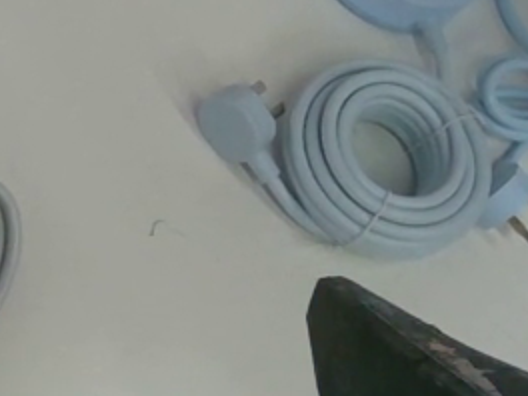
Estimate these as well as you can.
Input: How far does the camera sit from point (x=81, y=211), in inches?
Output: 15.8 inches
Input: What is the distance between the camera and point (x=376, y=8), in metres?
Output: 0.509 metres
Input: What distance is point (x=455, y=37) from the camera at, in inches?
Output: 21.5 inches
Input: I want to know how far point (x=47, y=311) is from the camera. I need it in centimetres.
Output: 37.9 centimetres
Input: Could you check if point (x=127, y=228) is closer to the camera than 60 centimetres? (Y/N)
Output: Y
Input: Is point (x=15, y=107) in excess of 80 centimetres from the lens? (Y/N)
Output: N
